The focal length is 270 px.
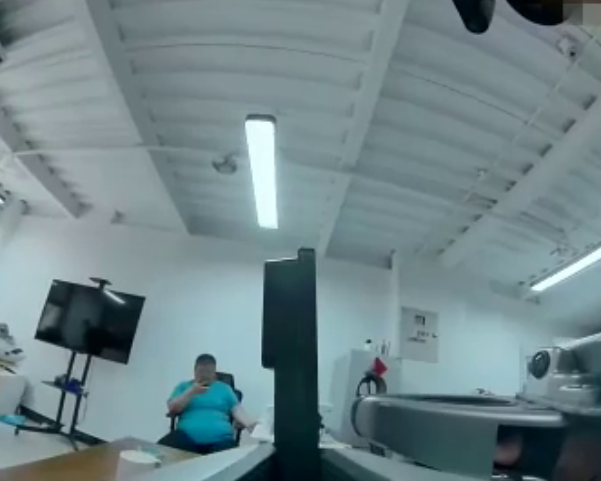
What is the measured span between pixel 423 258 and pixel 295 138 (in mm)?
2171

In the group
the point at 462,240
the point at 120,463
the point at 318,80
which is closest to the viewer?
the point at 120,463

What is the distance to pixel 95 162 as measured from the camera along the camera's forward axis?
107.20 inches

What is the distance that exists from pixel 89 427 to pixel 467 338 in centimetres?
448.2

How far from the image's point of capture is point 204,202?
3178 mm

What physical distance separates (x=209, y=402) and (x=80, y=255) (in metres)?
2.792

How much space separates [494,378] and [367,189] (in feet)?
8.860

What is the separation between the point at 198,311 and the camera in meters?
2.911

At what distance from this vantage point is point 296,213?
3103mm

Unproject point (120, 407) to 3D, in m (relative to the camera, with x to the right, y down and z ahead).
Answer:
(-1.963, 1.691, 2.246)

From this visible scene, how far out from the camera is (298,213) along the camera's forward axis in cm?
310.0

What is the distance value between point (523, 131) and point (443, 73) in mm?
790

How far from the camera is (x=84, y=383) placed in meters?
2.150

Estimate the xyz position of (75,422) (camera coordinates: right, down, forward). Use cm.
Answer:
(-241.5, 176.5, 196.4)

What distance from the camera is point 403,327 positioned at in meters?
2.763

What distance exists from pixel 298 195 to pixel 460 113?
1.637 metres

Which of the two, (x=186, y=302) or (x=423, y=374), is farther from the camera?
(x=186, y=302)

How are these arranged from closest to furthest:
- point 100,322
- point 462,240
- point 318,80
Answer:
point 318,80 → point 100,322 → point 462,240

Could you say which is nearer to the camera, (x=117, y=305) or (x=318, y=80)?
(x=318, y=80)

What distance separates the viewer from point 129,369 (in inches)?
97.61

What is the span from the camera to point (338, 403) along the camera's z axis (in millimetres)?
2074

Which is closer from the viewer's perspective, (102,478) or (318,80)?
(102,478)

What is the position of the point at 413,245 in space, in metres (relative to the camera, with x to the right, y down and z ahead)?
(1.367, 0.034, 3.211)
